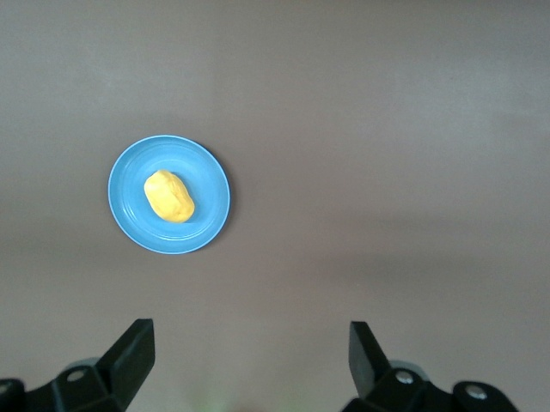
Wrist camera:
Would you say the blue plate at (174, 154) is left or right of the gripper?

left

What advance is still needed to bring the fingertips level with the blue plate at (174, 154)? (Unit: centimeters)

about 39.8 centimeters

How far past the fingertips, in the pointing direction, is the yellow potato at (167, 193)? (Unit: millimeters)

about 359 millimeters

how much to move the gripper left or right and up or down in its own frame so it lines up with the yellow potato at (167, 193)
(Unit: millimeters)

156 millimeters to the left and 40 millimeters up

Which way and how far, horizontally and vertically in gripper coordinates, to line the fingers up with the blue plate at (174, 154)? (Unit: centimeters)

15.3 centimeters to the left and 10.2 centimeters up

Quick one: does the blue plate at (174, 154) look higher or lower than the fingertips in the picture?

higher

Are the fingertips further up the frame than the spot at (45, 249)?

no

